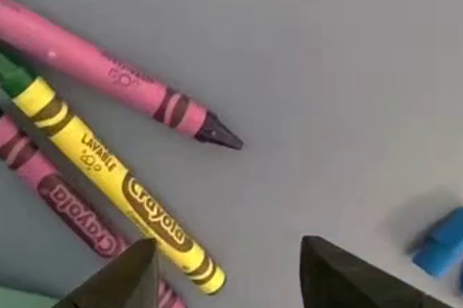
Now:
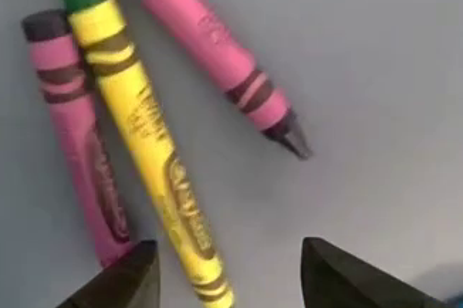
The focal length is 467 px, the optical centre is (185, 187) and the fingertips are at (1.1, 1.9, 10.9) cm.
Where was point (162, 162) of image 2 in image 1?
[120, 185]
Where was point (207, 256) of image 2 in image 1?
[187, 249]
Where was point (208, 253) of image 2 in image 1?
[186, 246]
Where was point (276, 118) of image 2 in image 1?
[199, 124]
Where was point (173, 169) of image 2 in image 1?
[132, 187]
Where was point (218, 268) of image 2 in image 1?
[199, 256]
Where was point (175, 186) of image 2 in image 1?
[138, 200]
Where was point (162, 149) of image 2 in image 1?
[116, 175]
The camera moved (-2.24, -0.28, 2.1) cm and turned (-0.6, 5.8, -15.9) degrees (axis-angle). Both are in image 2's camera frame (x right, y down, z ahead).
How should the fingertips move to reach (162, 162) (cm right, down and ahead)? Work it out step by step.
Match in image 1: (120, 185)
Lens distortion: small
With the camera's turn undone = (120, 185) rotated by (0.6, -5.8, 15.9) degrees = (75, 155)
Disparity in x = 75 - 162 = -87 px
Pixels from centre = 75 - 185 = -110 px
Depth = (focal length * move right - pixels from centre * move ahead) / disparity = (467 * (-2.24) - (-110) * 2.1) / (-87) = (-1046.08 - (-231)) / (-87) = -815.08 / (-87) = 9.4 cm
Right of the camera = (x - centre x) * depth / focal length = (162 - 185) * 9.4 / 467 = -0.5 cm
Down from the camera = (y - centre y) * depth / focal length = (162 - 187) * 9.4 / 467 = -0.5 cm
From the fingertips = (right, down, depth) - fingertips = (-0.5, -0.5, 9.4) - (1.1, 1.9, 10.9) = (-1.6, -2.4, -1.5) cm
Would closing now pinch that exact spot? no
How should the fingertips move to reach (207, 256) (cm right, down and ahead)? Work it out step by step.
Match in image 1: (187, 249)
Lens distortion: small
With the camera's turn undone = (187, 249) rotated by (0.6, -5.8, 15.9) degrees = (124, 236)
Disparity in x = 124 - 207 = -83 px
Pixels from centre = 124 - 185 = -61 px
Depth = (focal length * move right - pixels from centre * move ahead) / disparity = (467 * (-2.24) - (-61) * 2.1) / (-83) = (-1046.08 - (-128.1)) / (-83) = -917.98 / (-83) = 11.1 cm
Right of the camera = (x - centre x) * depth / focal length = (207 - 185) * 11.1 / 467 = 0.5 cm
Down from the camera = (y - centre y) * depth / focal length = (256 - 187) * 11.1 / 467 = 1.6 cm
From the fingertips = (right, down, depth) - fingertips = (0.5, 1.6, 11.1) - (1.1, 1.9, 10.9) = (-0.6, -0.3, 0.2) cm
Would closing now pinch that exact spot? yes
